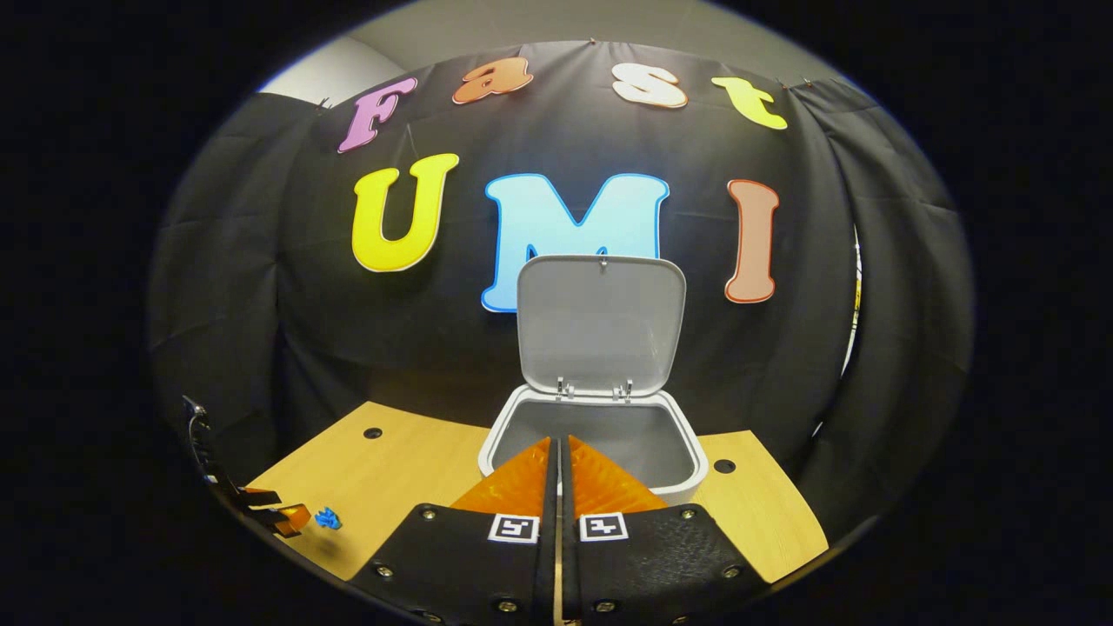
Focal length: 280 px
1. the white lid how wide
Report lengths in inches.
7.4 inches.
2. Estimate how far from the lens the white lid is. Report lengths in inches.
11.9 inches.
